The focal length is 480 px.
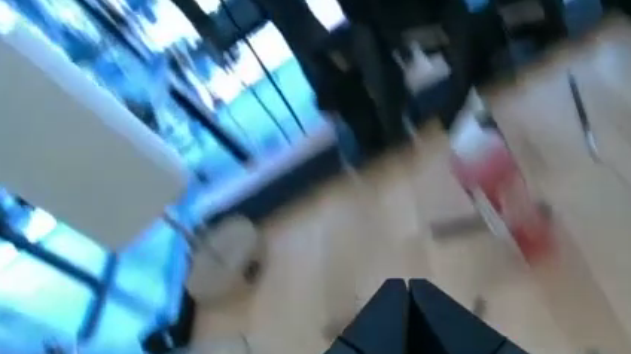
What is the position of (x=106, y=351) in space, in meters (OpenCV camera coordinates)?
(-1.072, 0.904, 2.506)

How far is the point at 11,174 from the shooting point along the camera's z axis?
55.2cm

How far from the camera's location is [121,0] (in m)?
3.109

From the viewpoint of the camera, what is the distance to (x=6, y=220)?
2284mm

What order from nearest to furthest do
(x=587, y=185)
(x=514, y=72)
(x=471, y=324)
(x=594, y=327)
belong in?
(x=471, y=324), (x=594, y=327), (x=587, y=185), (x=514, y=72)

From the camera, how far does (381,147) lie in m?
0.710

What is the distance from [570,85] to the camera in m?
0.564

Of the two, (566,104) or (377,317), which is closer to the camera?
(377,317)

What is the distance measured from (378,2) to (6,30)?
377mm

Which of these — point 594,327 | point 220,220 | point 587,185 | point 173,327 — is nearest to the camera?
point 594,327

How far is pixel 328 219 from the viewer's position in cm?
68.9

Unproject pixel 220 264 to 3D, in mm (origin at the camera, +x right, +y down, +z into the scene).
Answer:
(-139, 131, 723)

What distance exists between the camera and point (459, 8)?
13.04 inches

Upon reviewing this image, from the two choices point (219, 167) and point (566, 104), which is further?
point (219, 167)

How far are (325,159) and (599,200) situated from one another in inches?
16.41

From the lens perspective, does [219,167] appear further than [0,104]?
Yes

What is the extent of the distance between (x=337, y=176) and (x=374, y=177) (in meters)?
0.076

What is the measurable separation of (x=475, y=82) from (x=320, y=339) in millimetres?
349

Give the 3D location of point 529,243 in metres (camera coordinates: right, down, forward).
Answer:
(0.198, 0.061, 0.426)

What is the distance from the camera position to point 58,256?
295.2cm

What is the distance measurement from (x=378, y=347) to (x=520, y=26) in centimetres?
34.3

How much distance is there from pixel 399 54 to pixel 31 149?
39.8cm

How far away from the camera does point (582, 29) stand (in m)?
0.618
